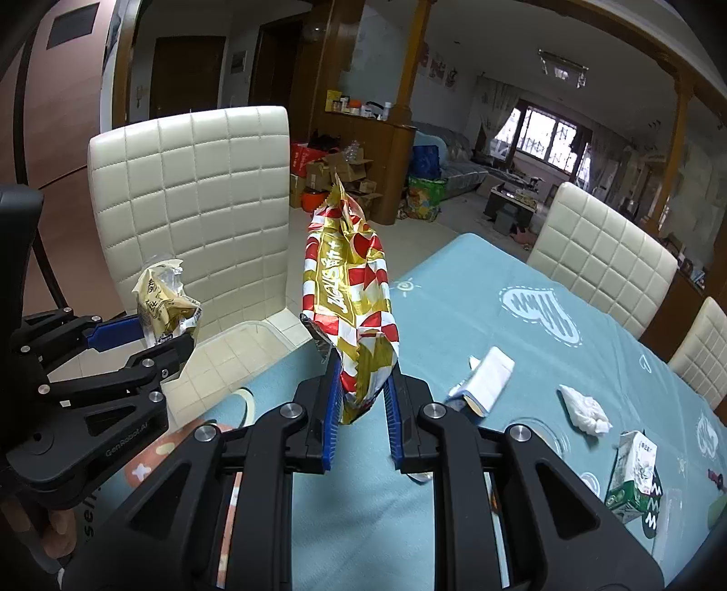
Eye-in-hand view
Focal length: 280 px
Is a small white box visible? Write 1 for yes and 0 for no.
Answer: 1
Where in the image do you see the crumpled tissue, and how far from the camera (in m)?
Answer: (586, 409), 0.213 m
